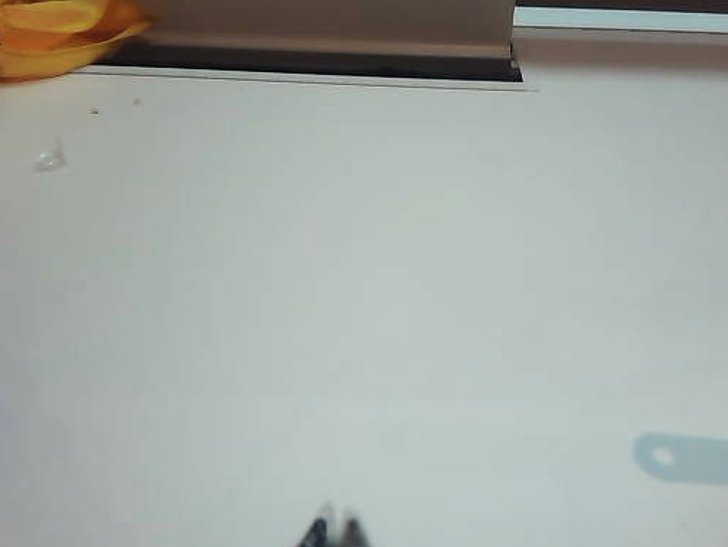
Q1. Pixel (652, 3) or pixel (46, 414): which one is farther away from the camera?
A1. pixel (652, 3)

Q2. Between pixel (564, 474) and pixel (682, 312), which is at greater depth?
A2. pixel (682, 312)

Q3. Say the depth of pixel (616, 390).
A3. 26.5 cm

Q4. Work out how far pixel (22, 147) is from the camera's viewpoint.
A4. 43.8 cm

